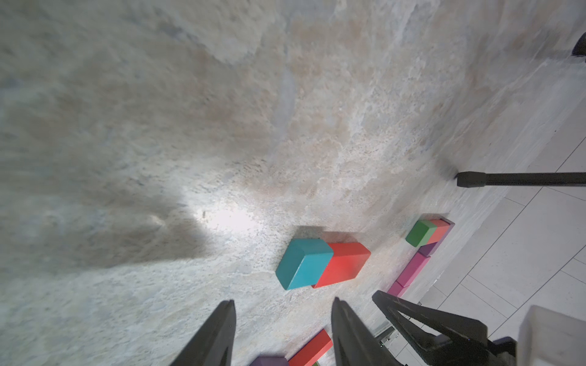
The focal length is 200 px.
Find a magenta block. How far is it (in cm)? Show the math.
Pixel: (418, 262)
Opposite edges: (401, 285), (423, 255)
Apparent size = √((423 − 401)² + (285 − 255)²) = 37 px
Actual size ≈ 6.0 cm
Distance = focal length × actual size / apparent size = 200 × 6.0 / 37 = 32.4 cm
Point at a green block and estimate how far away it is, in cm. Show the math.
Pixel: (422, 231)
Opposite edges: (412, 245), (429, 221)
Apparent size = √((429 − 412)² + (245 − 221)²) = 29 px
Actual size ≈ 3.5 cm
Distance = focal length × actual size / apparent size = 200 × 3.5 / 29 = 24.1 cm
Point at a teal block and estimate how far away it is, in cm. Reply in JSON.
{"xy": [308, 254], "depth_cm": 12.5}
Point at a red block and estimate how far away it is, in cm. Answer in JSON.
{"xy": [351, 253], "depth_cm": 16.1}
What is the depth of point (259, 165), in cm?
9.2
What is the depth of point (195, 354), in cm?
6.2
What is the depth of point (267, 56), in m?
0.072
